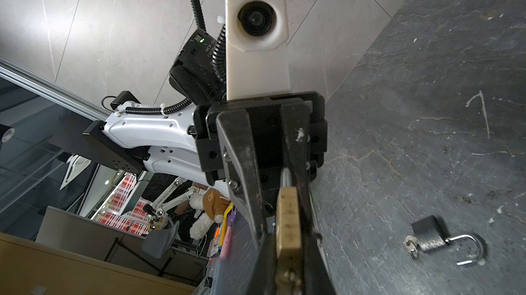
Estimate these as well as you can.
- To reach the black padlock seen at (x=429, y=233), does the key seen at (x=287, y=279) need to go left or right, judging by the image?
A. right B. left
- A
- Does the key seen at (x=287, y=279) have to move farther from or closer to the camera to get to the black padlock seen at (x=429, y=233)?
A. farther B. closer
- A
